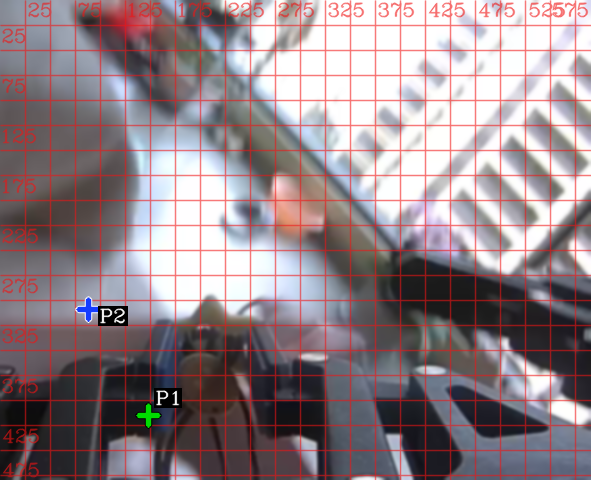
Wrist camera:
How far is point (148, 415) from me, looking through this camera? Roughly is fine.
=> Roughly 9 cm
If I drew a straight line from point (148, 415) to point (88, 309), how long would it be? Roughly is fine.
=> Roughly 30 cm
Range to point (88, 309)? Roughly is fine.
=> Roughly 36 cm
